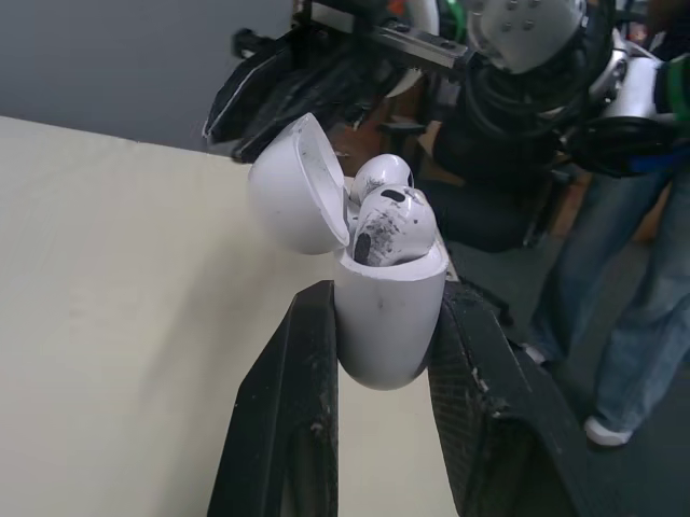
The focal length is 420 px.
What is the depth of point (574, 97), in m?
0.258
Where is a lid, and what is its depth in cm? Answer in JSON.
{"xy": [297, 183], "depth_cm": 7.3}
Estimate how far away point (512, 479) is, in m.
0.061
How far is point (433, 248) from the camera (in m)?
0.077
